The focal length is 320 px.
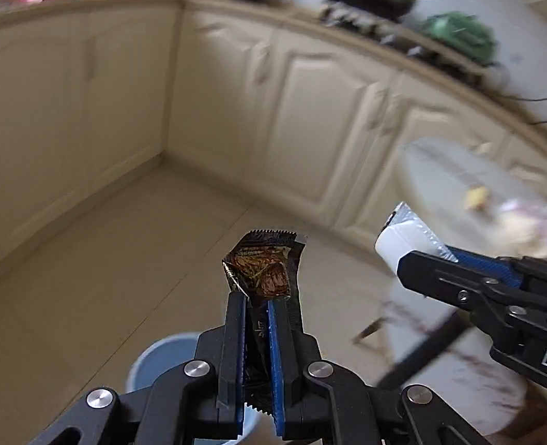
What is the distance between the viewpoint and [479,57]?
0.846 m

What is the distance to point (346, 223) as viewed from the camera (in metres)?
1.299

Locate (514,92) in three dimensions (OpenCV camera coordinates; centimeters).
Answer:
(114.4, -60.5, 115.0)

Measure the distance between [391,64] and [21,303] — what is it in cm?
135.4

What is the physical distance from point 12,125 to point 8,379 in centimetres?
67.8

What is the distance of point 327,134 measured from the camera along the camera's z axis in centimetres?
113.5

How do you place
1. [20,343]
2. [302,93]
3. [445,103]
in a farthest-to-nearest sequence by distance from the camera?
[302,93] → [445,103] → [20,343]

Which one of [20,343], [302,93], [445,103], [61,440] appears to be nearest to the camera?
[61,440]

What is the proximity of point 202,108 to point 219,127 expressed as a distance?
0.111 metres

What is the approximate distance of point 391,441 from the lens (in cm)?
6.2

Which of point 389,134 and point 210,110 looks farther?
point 210,110

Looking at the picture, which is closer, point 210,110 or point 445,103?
point 445,103

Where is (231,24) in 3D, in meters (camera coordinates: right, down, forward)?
(-0.145, -0.723, 1.045)

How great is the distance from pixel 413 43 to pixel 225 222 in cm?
97.3

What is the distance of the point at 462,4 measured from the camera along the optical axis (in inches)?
41.68

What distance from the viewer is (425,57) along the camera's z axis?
1.011 m

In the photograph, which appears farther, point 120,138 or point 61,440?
point 120,138

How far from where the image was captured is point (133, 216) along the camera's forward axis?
1161mm

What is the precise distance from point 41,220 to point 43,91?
443 mm

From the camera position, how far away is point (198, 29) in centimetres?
110.0

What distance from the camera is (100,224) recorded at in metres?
1.080

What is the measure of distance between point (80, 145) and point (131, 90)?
0.899ft

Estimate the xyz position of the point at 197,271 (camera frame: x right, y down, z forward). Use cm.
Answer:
(-24.8, 16.0, 105.3)
